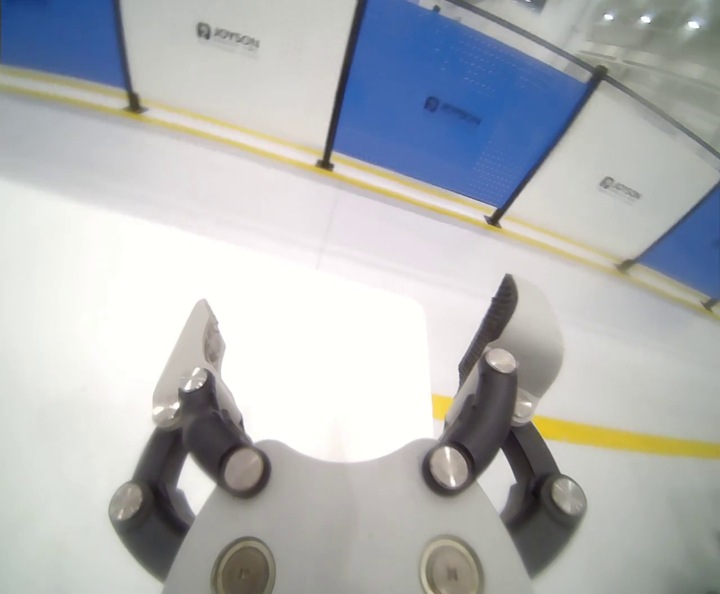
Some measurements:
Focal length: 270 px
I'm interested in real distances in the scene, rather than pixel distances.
how far the point at [565, 39] from the point at [72, 224]
Answer: 2.50 m
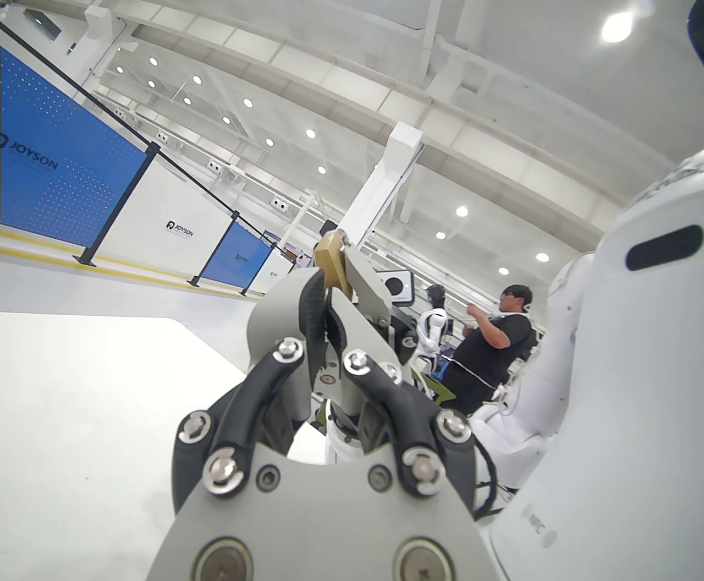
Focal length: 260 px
how far the point at [259, 44] from the point at [119, 555]
Answer: 8.57 m
